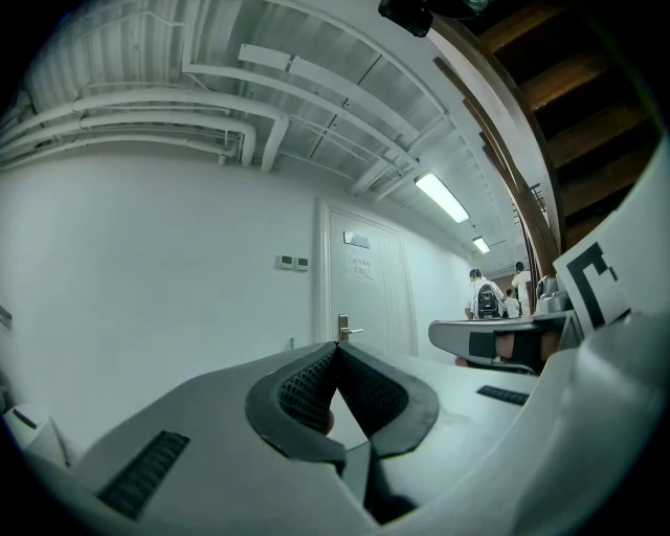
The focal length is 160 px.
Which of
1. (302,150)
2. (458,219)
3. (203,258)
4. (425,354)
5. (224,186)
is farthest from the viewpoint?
(458,219)

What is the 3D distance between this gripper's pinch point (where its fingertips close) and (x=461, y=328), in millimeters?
108

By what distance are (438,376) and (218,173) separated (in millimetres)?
1488

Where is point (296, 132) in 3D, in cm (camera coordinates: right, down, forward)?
(-34.4, -122.5, 115.9)

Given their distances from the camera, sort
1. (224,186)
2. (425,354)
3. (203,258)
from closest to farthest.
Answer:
1. (203,258)
2. (224,186)
3. (425,354)

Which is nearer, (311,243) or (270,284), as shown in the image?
(270,284)

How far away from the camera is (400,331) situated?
4.750ft

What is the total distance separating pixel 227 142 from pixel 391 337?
2146 millimetres

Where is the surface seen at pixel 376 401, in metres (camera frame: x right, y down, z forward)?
(0.022, 0.071, 0.068)

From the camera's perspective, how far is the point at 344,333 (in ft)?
3.64

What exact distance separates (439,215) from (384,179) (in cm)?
146.3

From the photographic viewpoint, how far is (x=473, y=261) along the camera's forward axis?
4039 millimetres

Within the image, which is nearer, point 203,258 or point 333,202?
point 203,258

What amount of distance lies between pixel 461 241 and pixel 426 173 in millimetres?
3204

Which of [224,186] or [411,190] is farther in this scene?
[411,190]

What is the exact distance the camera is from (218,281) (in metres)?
0.79

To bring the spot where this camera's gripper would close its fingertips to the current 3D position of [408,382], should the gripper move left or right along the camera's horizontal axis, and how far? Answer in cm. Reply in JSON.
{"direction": "right", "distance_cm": 2.5}

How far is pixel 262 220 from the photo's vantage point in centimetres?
103.4

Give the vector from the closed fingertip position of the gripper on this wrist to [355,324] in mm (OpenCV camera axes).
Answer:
(154, 396, 1090)

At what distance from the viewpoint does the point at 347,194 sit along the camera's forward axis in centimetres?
161.1

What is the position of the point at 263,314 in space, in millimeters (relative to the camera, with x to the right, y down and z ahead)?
(-425, 283, 873)

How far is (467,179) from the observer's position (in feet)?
5.53

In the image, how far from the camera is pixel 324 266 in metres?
1.18

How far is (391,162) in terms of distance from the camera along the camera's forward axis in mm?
1229

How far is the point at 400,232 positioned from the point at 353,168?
38.82 inches

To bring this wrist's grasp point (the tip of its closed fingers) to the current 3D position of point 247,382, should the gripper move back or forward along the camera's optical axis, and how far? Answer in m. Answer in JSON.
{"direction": "back", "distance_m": 0.055}

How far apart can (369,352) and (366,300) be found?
4.219ft
